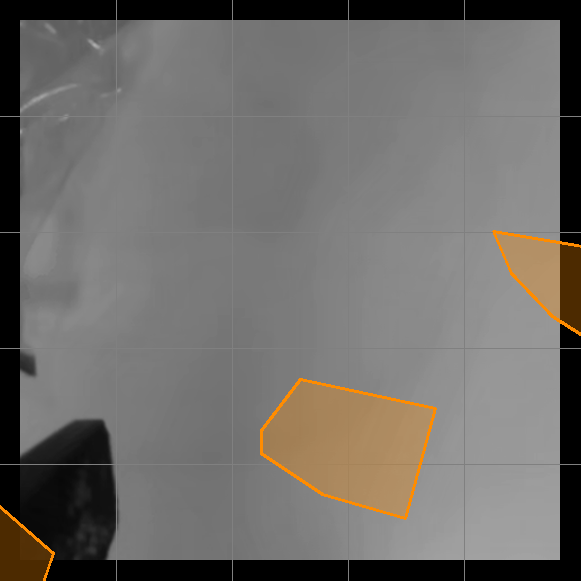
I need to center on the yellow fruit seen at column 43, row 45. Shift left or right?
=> Left, judging by the image.
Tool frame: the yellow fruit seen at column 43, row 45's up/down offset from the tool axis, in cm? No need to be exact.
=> Approximately 6 cm up.
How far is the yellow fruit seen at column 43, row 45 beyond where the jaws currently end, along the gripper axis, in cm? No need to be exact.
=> Roughly 24 cm.
